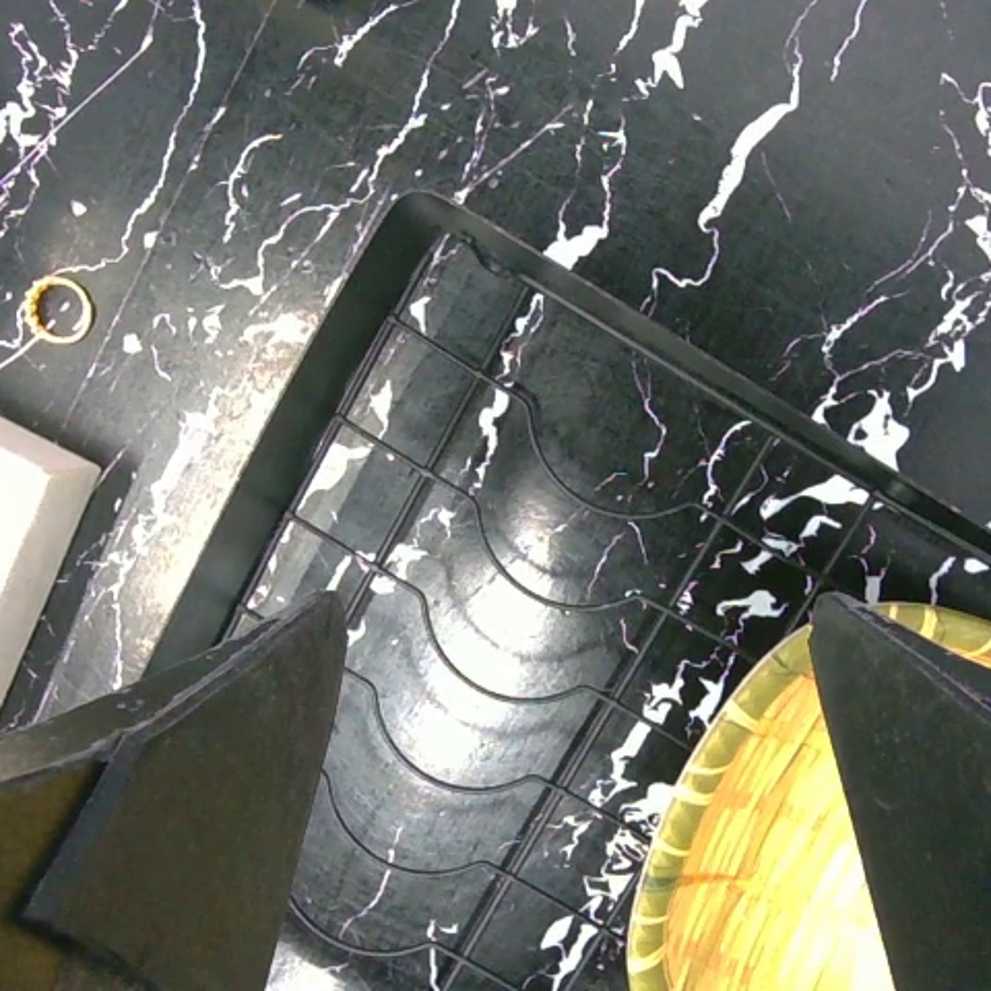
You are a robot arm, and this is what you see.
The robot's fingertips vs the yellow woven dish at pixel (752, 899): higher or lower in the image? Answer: higher
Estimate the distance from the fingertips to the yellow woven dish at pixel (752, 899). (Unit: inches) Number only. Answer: 6.4
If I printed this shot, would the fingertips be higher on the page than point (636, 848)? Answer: yes
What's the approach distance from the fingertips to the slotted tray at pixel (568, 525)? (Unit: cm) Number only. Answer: 9.6
